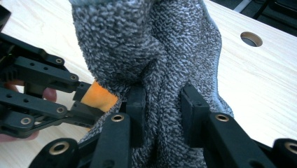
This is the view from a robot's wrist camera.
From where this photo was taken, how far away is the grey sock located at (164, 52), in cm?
8.5
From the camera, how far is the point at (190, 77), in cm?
9.4
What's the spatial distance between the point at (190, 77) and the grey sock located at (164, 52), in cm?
2.3
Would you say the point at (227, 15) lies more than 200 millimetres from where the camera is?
yes
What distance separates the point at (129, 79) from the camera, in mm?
87
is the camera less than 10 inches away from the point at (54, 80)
yes
